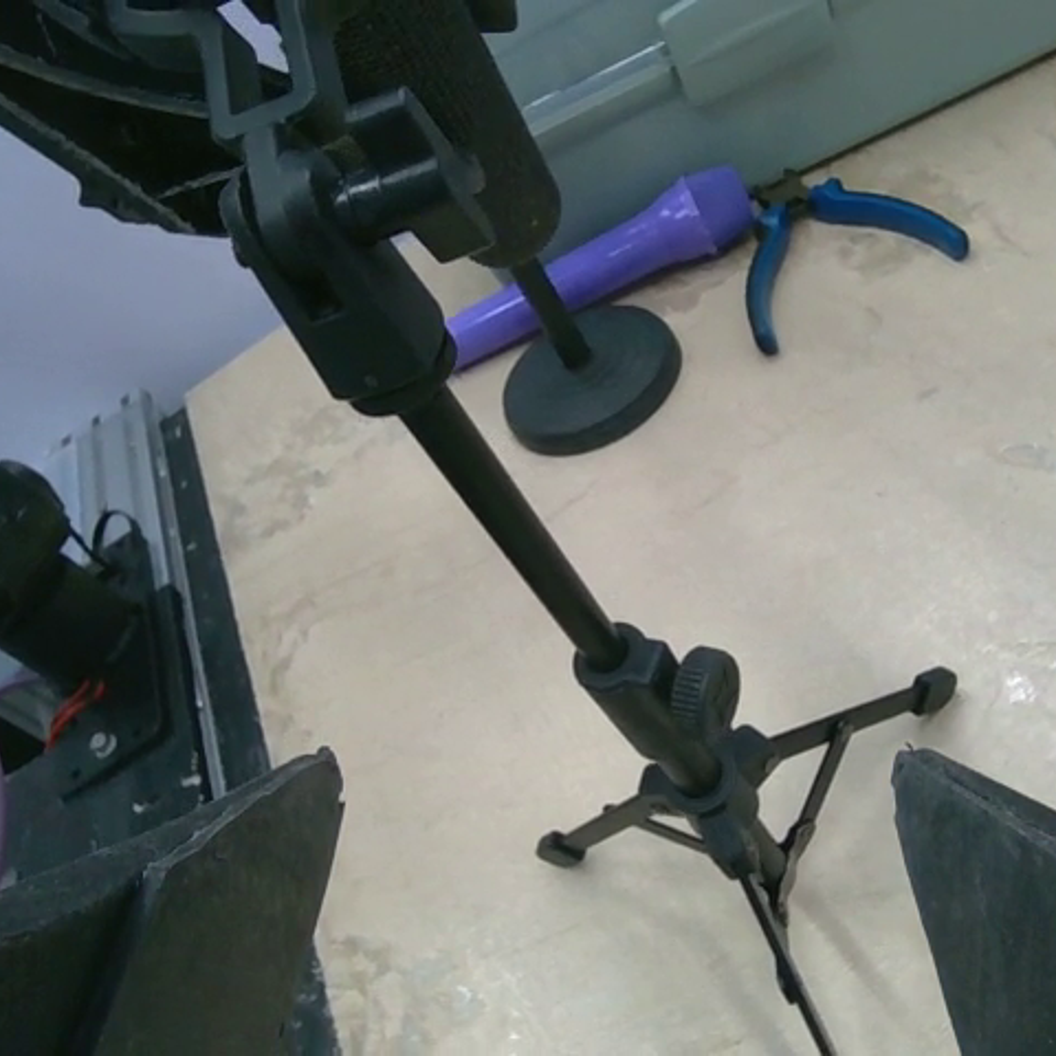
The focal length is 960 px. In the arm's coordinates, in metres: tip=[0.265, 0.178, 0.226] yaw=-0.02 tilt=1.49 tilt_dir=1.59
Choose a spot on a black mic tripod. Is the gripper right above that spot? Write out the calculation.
Black mic tripod: pixel (320, 207)
Going straight down, the gripper lands: below the picture
Offset right in the picture ≈ -0.026 m
Offset up in the picture ≈ 0.077 m
Picture right, in the arm's axes = (cos(yaw), sin(yaw)) = (cos(-0.02), sin(-0.02)) = (1.000, -0.020)
Picture up, in the arm's axes = (-sin(yaw), cos(yaw)) = (0.020, 1.000)
Move = offset right × picture right + offset up × picture up = -0.026 × (1.000, -0.020) + 0.077 × (0.020, 1.000) = (-0.024, 0.078) m
Goal = tip + move = (0.265, 0.178) + (-0.024, 0.078) = (0.241, 0.256) m
Length of the move = √((-0.024)² + 0.078²) = 0.082 m
Lined up (within 0.02 m)? 0.082 ≥ 0.02, so no
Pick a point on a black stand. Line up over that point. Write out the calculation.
Black stand: pixel (590, 383)
Going straight down, the gripper lands: below the picture
Offset right in the picture ≈ -0.091 m
Offset up in the picture ≈ 0.356 m
Picture right, in the arm's axes = (cos(yaw), sin(yaw)) = (cos(-0.02), sin(-0.02)) = (1.000, -0.020)
Picture up, in the arm's axes = (-sin(yaw), cos(yaw)) = (0.020, 1.000)
Move = offset right × picture right + offset up × picture up = -0.091 × (1.000, -0.020) + 0.356 × (0.020, 1.000) = (-0.084, 0.358) m
Goal = tip + move = (0.265, 0.178) + (-0.084, 0.358) = (0.181, 0.536) m
Length of the move = √((-0.084)² + 0.358²) = 0.368 m
Lined up already (within 0.02 m)? 0.368 ≥ 0.02, so no
